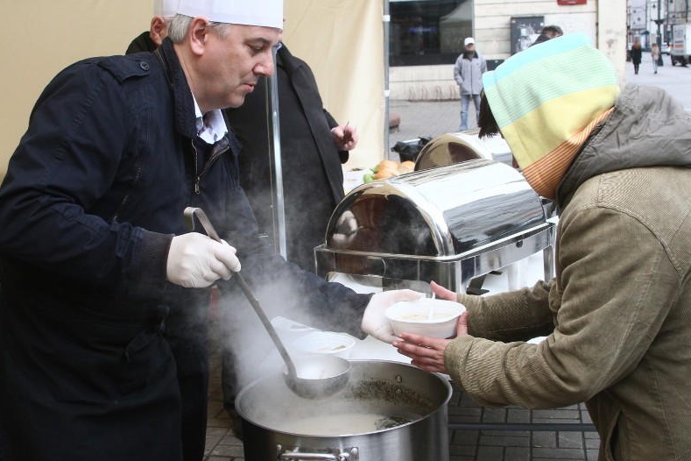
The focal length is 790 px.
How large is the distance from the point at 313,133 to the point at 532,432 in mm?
1978

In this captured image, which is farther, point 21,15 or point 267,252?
point 21,15

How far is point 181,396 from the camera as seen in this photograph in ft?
7.46

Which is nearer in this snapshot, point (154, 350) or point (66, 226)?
point (66, 226)

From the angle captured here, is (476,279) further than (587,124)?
Yes

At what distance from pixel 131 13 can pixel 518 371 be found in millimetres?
4868

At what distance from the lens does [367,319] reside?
7.84 ft

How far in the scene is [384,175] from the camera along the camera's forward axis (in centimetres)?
514

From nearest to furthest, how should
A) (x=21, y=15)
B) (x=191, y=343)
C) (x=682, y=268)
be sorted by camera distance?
1. (x=682, y=268)
2. (x=191, y=343)
3. (x=21, y=15)

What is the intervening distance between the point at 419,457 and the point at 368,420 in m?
0.43

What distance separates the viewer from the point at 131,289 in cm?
179

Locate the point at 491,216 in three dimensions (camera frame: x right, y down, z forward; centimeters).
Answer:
(61, -6, 328)

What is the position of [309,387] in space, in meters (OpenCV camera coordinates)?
(-0.10, 0.44, 2.22)

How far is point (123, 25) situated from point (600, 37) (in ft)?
59.9

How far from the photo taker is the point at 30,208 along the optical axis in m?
1.61

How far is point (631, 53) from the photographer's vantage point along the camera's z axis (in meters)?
34.5

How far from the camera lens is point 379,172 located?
17.2 ft

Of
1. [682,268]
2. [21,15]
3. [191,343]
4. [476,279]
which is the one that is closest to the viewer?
[682,268]

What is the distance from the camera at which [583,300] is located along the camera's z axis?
5.16 ft

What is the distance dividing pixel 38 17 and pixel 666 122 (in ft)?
17.7

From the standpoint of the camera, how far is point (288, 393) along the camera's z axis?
2410 mm

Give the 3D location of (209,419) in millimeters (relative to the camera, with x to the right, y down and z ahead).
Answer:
(-769, 1070, 4453)

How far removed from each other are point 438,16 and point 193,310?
21.1 metres
